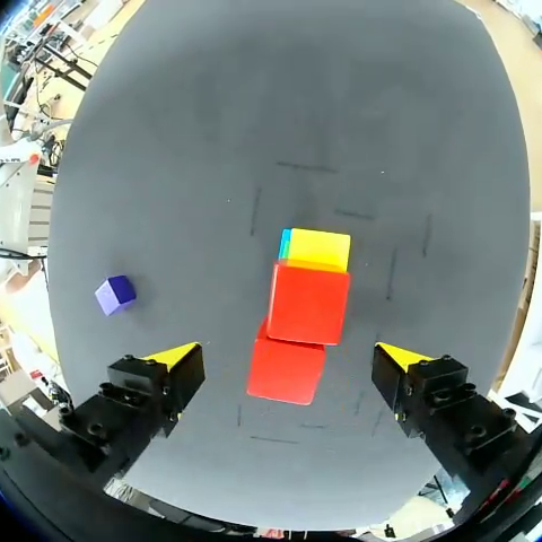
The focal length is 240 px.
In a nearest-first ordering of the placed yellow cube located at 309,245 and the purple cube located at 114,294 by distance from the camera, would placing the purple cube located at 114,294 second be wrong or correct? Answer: correct
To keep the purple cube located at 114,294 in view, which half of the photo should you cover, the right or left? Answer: right
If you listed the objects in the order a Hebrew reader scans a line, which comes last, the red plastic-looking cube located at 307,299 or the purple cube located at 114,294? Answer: the purple cube
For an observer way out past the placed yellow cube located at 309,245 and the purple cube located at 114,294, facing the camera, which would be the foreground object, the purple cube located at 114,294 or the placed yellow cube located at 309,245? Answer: the purple cube
